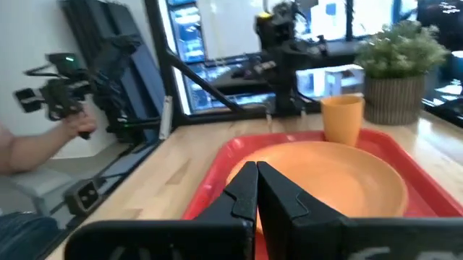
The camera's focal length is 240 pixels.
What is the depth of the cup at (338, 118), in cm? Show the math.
Real size ≈ 7.4 cm
Opposite edges: (323, 117), (362, 121)
Size in pixels = √((362 − 323)² + (121 − 117)²) = 39 px
Depth = focal length × real size / size in pixels = 240 × 7.4 / 39 = 45.5 cm
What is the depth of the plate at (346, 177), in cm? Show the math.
Real size ≈ 24.6 cm
Opposite edges: (250, 154), (407, 197)
Size in pixels = √((407 − 250)² + (197 − 154)²) = 163 px
Depth = focal length × real size / size in pixels = 240 × 24.6 / 163 = 36.2 cm
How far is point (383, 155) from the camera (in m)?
0.45
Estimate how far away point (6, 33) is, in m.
2.27
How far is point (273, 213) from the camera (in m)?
0.07
